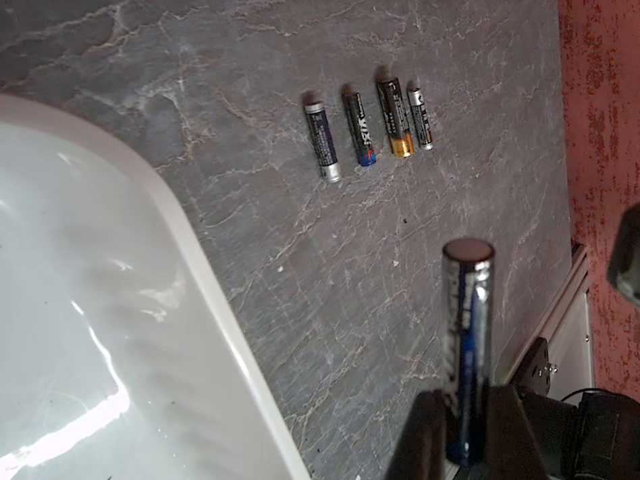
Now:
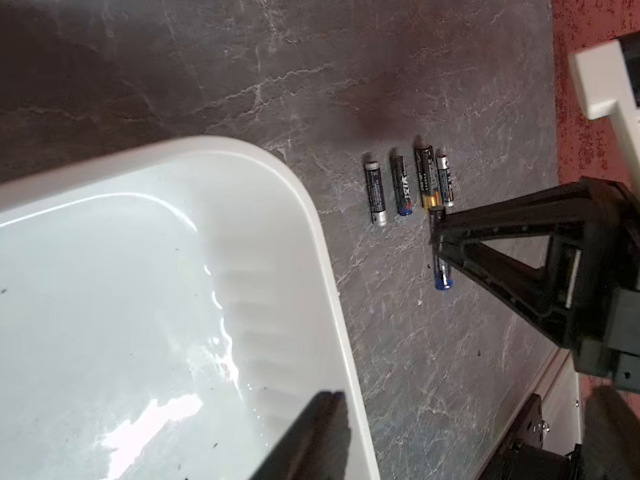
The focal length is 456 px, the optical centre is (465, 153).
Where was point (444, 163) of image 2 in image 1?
[418, 98]
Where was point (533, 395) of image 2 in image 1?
[538, 339]
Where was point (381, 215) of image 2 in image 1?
[333, 169]
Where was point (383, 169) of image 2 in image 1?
[332, 110]
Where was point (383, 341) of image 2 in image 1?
[349, 314]
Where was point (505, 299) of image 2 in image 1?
moved
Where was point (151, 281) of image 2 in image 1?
out of view
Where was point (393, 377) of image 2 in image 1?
[366, 350]
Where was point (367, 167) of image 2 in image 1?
[308, 109]
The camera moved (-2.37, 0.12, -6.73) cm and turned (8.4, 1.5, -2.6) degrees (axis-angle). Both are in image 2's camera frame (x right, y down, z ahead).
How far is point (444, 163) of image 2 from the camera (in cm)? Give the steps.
In image 1: (418, 98)
Lens distortion: small
With the camera's turn undone = (418, 98) rotated by (-8.4, -1.5, 2.6) degrees = (407, 163)
Disparity in x = 407 - 444 = -37 px
Pixels from centre = 407 - 465 = -58 px
Depth = (focal length * move right - pixels from centre * move ahead) / disparity = (456 * (-2.37) - (-58) * (-6.73)) / (-37) = (-1080.72 - 390.34) / (-37) = -1471.06 / (-37) = 39.8 cm
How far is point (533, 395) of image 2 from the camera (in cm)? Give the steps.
In image 1: (538, 339)
Lens distortion: small, but non-square pixels can throw off triangulation
Estimated depth ~ 58.0 cm
